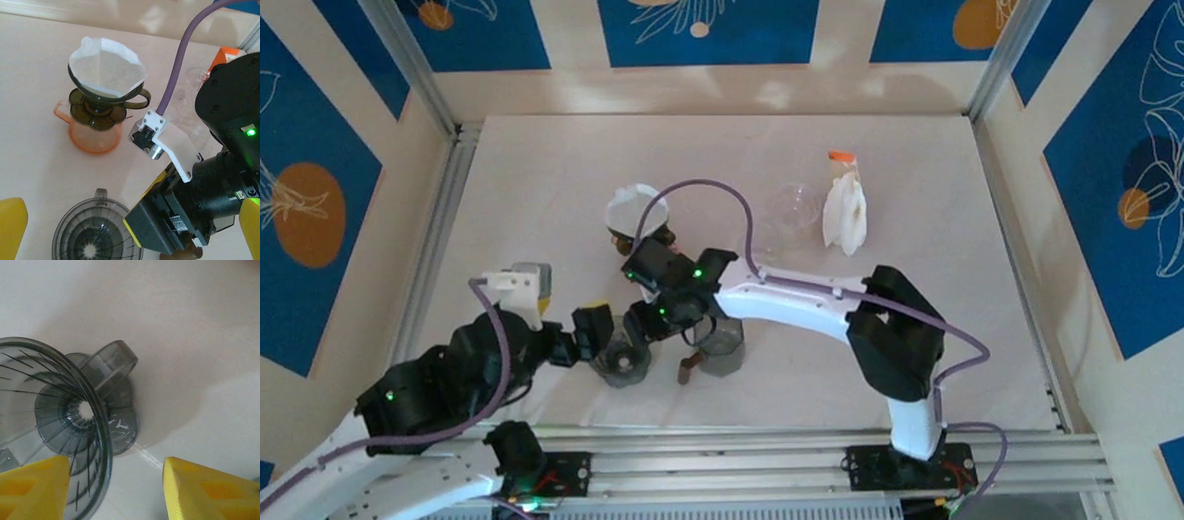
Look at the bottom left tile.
Give me the fingertip distance to the dripper at pixel (33, 406).
=> 89 millimeters
